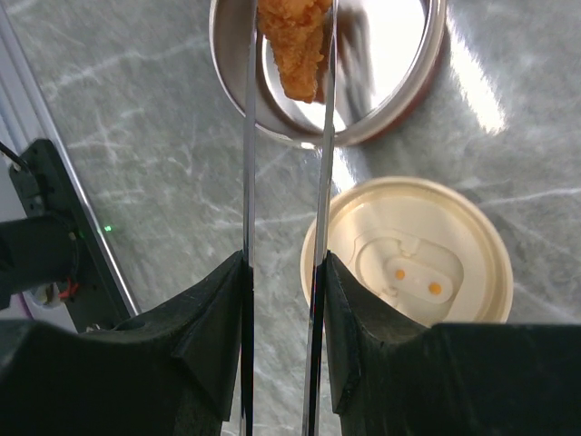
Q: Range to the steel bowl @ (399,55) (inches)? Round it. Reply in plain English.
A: Seen from the camera, the steel bowl @ (399,55) lies at a depth of 7in.
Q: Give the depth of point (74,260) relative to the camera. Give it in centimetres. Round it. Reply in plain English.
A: From where the picture was taken, point (74,260) is about 32cm away.
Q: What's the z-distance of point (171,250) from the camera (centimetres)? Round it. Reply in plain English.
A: Looking through the camera, point (171,250) is about 30cm away.
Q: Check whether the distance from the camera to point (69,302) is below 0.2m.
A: no
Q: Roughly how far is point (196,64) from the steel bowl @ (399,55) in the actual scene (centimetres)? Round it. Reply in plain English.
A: The steel bowl @ (399,55) lies at a distance from point (196,64) of about 15cm.
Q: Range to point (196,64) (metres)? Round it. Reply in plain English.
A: The estimated depth of point (196,64) from the camera is 0.26m.
